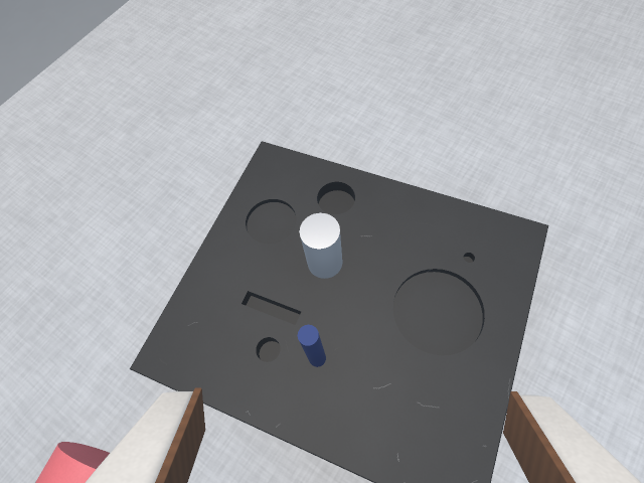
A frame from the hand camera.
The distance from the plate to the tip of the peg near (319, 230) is 3.5 cm.
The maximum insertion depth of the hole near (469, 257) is 0.5 cm.
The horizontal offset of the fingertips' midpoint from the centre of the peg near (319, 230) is 8.3 cm.
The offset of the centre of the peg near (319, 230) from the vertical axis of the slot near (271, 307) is 3.6 cm.
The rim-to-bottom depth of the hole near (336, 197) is 0.9 cm.
